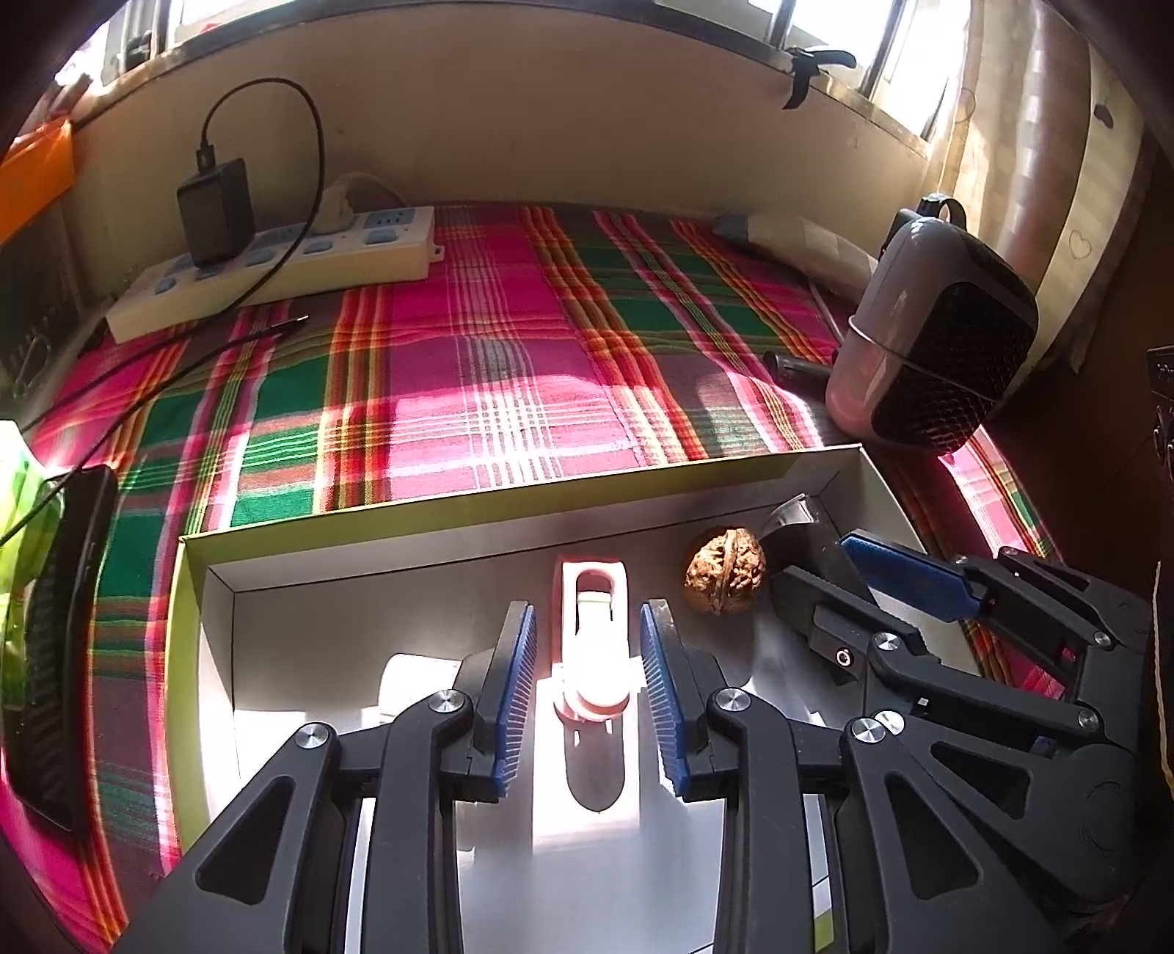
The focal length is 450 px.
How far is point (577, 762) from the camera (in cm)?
11.2
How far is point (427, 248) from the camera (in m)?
0.23
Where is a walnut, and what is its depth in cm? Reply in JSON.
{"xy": [727, 568], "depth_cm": 13.0}
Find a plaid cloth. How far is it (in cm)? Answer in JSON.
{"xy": [569, 343], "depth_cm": 22.0}
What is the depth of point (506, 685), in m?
0.09
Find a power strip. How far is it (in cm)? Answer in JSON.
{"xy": [385, 246], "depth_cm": 21.4}
